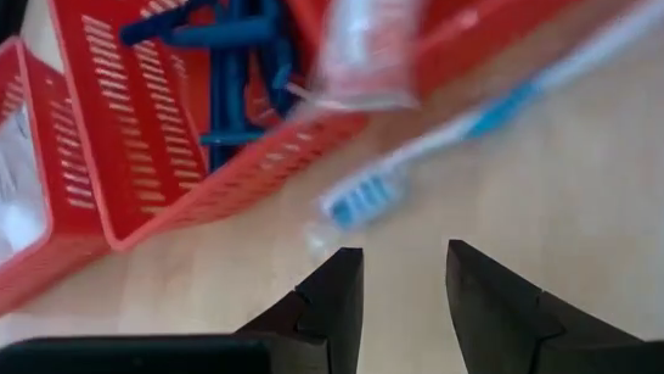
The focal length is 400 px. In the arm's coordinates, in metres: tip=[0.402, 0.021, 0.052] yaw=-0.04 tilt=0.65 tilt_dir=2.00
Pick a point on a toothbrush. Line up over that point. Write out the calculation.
Toothbrush: at (484, 121)
Where the gripper would land: (438, 260)
Offset right in the picture ≈ 0.023 m
Offset up in the picture ≈ 0.056 m
Picture right, in the arm's axes = (cos(yaw), sin(yaw)) = (cos(-0.04), sin(-0.04)) = (0.999, -0.040)
Picture up, in the arm's axes = (-sin(yaw), cos(yaw)) = (0.040, 0.999)
Move = offset right × picture right + offset up × picture up = 0.023 × (0.999, -0.040) + 0.056 × (0.040, 0.999) = (0.025, 0.055) m
Goal = tip + move = (0.402, 0.021) + (0.025, 0.055) = (0.427, 0.076) m
Length of the move = √(0.025² + 0.055²) = 0.060 m
Lined up to begin with (within 0.02 m)? 0.060 ≥ 0.02, so no
